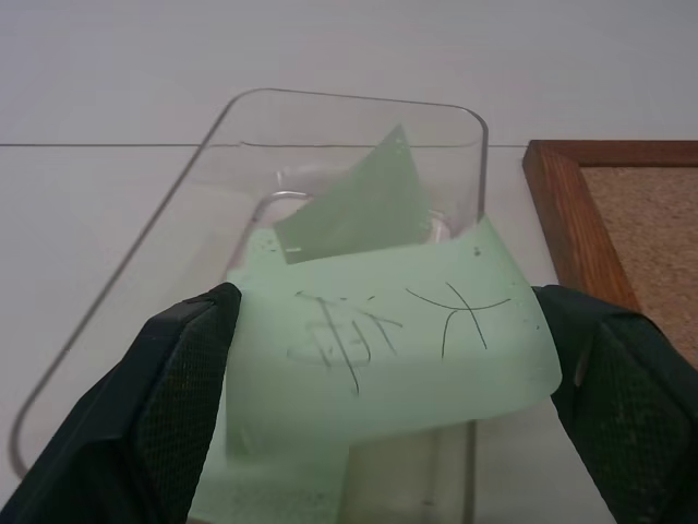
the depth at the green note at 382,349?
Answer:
Roughly 94 millimeters from the viewpoint.
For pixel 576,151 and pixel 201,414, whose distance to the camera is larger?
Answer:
Pixel 576,151 is more distant.
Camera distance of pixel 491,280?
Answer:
The camera is 101 millimeters from pixel 491,280.
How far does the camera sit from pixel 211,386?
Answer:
82 millimeters, roughly.
